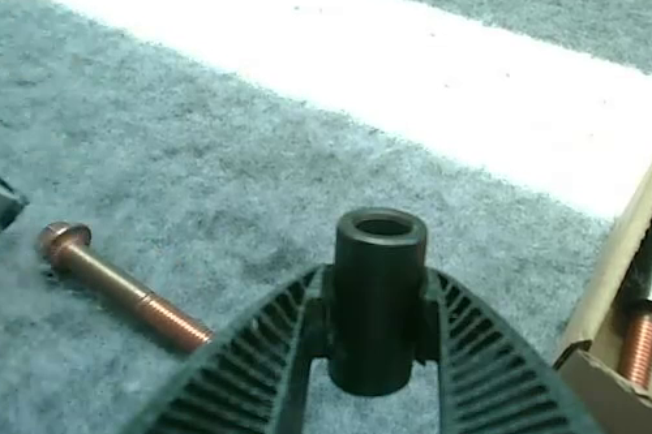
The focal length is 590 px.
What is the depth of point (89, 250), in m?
0.207
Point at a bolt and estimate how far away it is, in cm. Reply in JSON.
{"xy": [125, 282], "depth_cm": 20.2}
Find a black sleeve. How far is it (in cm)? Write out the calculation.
Position in the image: (381, 252)
Opposite edges: (364, 397), (386, 208)
Span in the image = sqrt((386 - 364)^2 + (397 - 208)^2) = 190 px
Real span: about 4.1 cm
Depth = focal length * real span / span in the image = 590 * 4.1 / 190 = 12.7 cm
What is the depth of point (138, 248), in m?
0.217
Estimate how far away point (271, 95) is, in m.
0.264
